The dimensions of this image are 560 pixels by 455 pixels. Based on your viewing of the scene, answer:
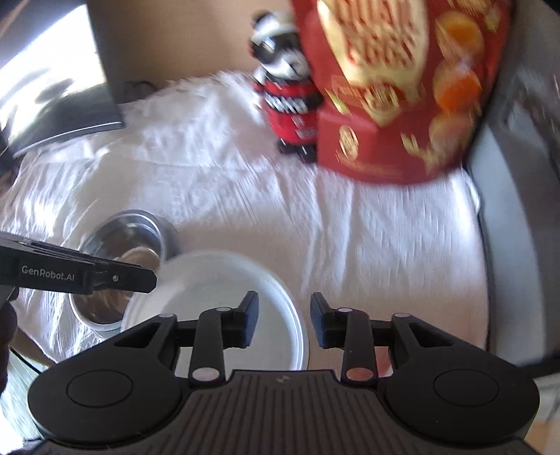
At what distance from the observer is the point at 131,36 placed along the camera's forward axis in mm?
358

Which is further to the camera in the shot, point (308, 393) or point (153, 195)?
point (153, 195)

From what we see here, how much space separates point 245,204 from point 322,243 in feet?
0.414

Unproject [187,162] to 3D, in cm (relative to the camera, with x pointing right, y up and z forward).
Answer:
(-16.8, 13.4, 43.6)

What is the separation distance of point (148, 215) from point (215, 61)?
31.7 centimetres

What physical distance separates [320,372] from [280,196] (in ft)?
1.095

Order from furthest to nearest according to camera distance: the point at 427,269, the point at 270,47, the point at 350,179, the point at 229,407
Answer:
the point at 350,179
the point at 427,269
the point at 270,47
the point at 229,407

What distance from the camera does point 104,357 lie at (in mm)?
52

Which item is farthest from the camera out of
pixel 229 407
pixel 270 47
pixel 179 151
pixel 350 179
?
pixel 179 151

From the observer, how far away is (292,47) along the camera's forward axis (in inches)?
9.62

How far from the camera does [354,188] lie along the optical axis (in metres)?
0.374

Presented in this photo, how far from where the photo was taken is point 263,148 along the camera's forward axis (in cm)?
43.2

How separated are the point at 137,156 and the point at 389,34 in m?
0.466

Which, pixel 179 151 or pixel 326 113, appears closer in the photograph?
pixel 326 113

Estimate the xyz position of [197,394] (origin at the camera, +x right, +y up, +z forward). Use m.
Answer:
(-0.018, -0.034, 0.047)

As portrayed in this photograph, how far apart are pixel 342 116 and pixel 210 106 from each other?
0.260 metres

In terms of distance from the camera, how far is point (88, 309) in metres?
0.277

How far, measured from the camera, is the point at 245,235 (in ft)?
1.152

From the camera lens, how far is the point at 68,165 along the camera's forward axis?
443mm

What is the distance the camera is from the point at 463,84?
0.755ft

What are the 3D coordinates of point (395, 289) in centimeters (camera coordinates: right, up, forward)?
(13.5, -6.2, 28.8)

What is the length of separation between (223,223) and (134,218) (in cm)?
12.9

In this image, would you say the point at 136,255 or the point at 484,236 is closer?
the point at 484,236
